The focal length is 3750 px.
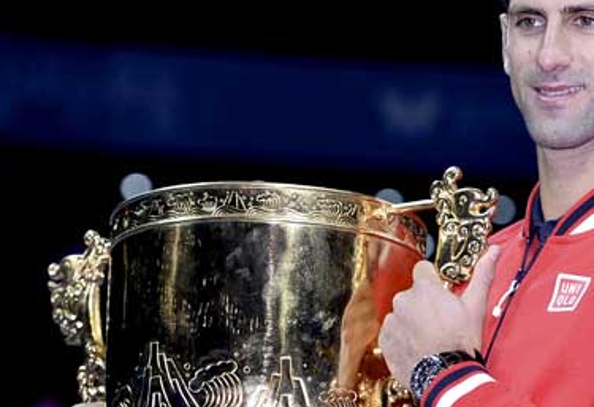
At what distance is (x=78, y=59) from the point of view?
19.0 m

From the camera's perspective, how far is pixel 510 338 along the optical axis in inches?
201

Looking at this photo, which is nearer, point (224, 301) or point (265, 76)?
point (224, 301)

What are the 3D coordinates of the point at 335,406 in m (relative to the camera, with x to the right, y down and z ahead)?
(0.05, 0.27, 5.05)

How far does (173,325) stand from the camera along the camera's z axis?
512 cm

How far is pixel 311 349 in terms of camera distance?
506 centimetres

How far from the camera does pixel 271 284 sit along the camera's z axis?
5.09 m

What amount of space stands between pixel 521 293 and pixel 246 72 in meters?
14.3

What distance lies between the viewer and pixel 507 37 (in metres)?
5.36

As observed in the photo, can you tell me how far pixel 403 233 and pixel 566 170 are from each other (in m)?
0.26

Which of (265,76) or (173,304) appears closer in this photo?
(173,304)

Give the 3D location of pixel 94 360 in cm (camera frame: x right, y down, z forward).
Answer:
(-31, 24, 569)

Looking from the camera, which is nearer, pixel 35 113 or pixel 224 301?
pixel 224 301

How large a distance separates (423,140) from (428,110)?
216 mm

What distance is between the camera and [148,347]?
16.9 ft

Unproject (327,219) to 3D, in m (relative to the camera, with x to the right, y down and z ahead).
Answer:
(0.04, 0.02, 5.18)

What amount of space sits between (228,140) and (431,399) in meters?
14.7

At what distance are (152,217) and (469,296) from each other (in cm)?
52

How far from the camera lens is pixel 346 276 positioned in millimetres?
5163

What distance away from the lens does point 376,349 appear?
17.0 feet

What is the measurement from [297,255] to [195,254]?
144mm
